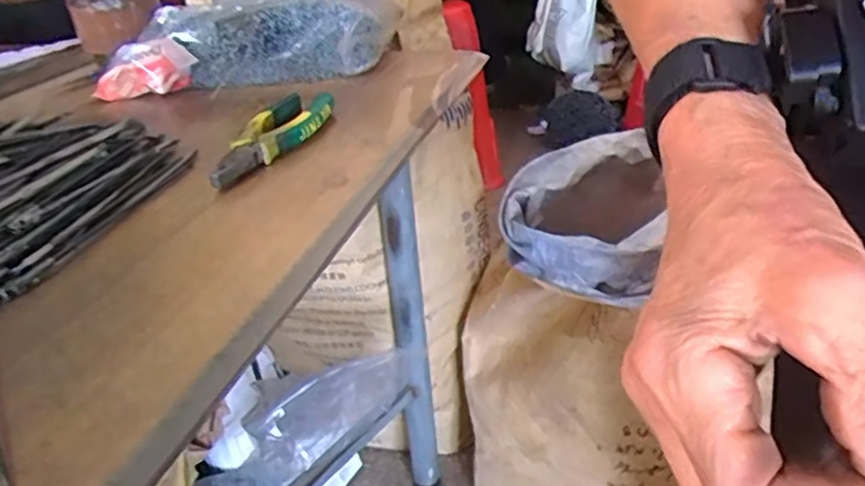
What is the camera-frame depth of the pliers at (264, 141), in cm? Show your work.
Edge pixels: (210, 176), (334, 100)
Physical size across the line of sight: about 11.1 cm
Apparent size = sqrt((334 - 210)^2 + (176 - 100)^2) = 145 px
Focal length: about 660 px
Depth = focal length * physical size / apparent size = 660 * 11.1 / 145 = 50.5 cm
